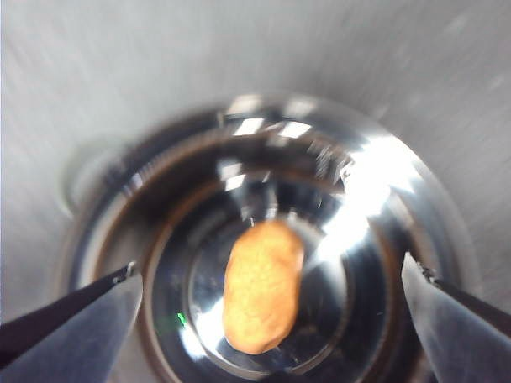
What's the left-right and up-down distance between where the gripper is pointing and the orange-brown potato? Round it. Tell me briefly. 1 cm left and 7 cm down to line up with the orange-brown potato.
